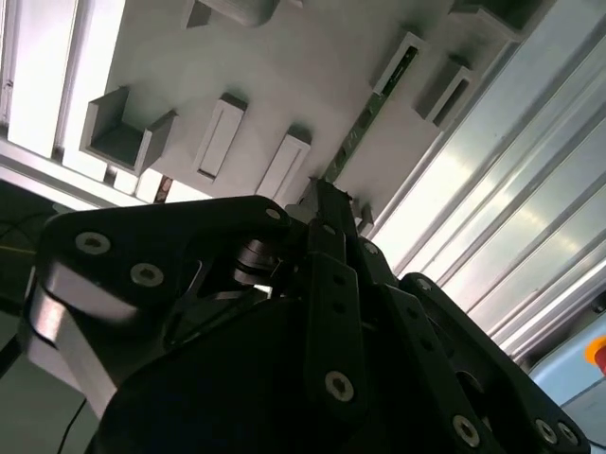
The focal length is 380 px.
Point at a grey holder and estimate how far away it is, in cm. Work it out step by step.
Pixel: (129, 148)
Endpoints: (87, 111), (164, 146)
Apparent size = sqrt((164 - 87)**2 + (146 - 111)**2) = 85 px
True size ~ 5.0 cm
Depth = focal length * true size / apparent size = 380 * 5.0 / 85 = 22.4 cm
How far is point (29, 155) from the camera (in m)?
0.277
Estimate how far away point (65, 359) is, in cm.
7.5
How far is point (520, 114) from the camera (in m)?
0.246
